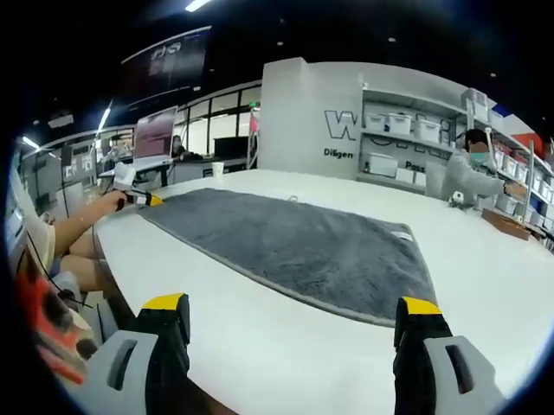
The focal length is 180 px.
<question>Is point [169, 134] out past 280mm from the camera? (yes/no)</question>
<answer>Yes.</answer>
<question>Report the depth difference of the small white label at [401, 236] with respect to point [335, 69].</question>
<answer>About -1824mm.</answer>
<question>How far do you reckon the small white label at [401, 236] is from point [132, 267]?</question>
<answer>About 519mm.</answer>
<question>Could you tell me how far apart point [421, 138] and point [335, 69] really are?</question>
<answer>About 1763mm.</answer>
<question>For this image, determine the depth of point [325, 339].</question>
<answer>About 146mm.</answer>
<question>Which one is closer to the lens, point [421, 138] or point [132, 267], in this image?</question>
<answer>Point [132, 267].</answer>
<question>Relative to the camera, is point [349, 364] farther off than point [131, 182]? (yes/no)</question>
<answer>No.</answer>
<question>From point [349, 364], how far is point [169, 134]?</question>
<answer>About 897mm.</answer>
